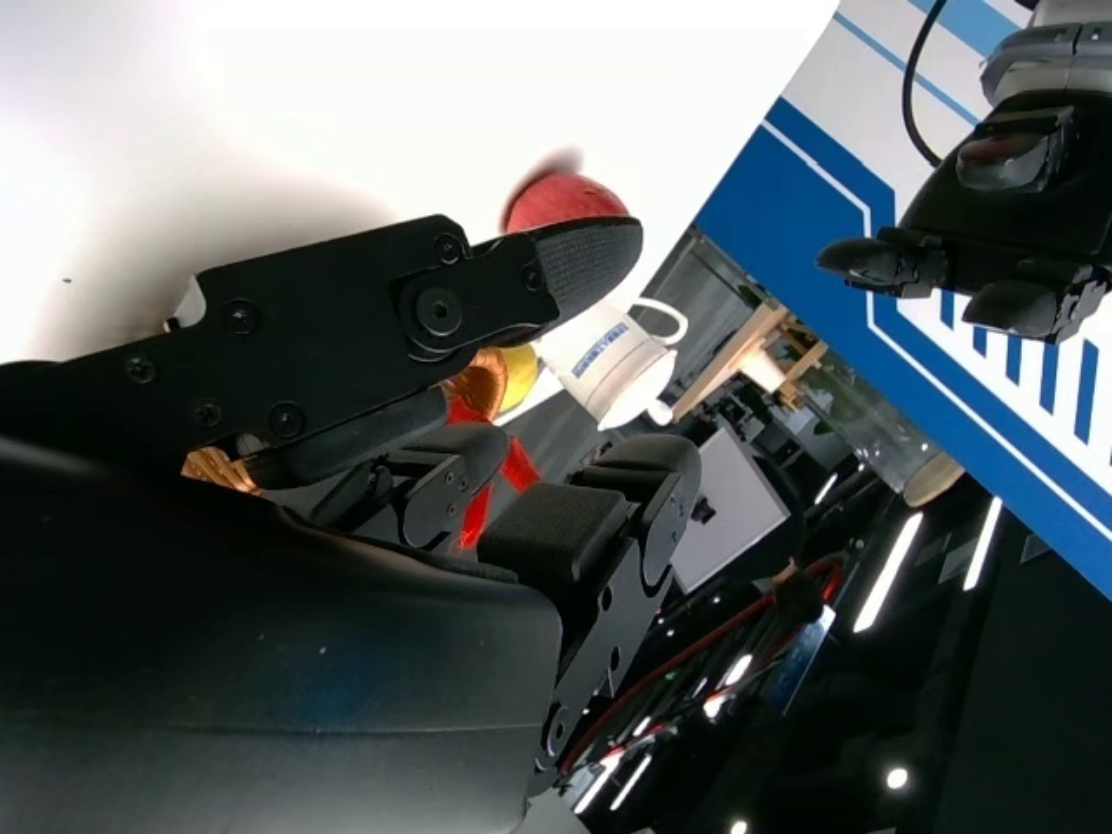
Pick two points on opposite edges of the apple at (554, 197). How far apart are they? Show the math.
Real span: about 6.5 cm
Opposite edges: (505, 205), (610, 189)
Span in the image = sqrt((610 - 505)^2 + (205 - 189)^2) = 106 px
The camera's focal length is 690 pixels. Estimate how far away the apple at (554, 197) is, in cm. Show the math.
Depth = focal length * real span / span in the image = 690 * 6.5 / 106 = 42.3 cm
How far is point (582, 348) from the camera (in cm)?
55.8
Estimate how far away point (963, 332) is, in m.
1.060
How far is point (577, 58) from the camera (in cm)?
33.7
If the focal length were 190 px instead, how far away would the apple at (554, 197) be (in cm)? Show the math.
Depth = focal length * real span / span in the image = 190 * 6.5 / 106 = 11.7 cm
